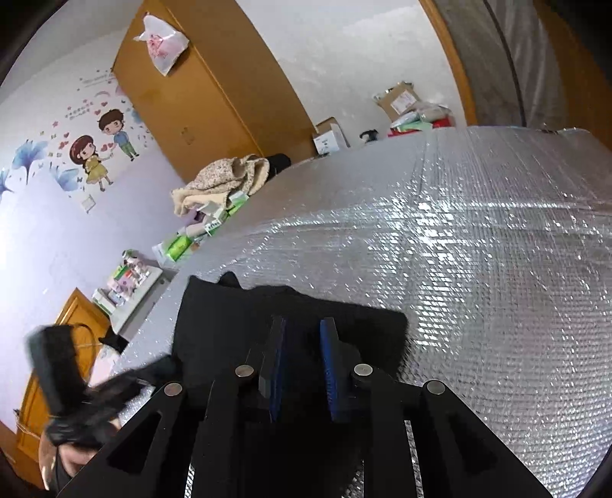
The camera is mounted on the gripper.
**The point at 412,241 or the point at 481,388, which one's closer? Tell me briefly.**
Should be the point at 481,388.

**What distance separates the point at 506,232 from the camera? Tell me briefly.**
167 mm.

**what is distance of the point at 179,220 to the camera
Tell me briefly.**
The camera is 1525 mm from the point at 179,220.

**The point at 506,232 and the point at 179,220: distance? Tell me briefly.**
Just about 1773 mm.

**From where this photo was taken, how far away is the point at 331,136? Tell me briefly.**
I'd estimate 1272 mm.

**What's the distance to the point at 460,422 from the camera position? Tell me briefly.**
47 mm from the camera.

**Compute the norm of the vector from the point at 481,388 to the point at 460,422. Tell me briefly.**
Around 93 mm, point to point.

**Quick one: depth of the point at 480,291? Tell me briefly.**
149 mm.

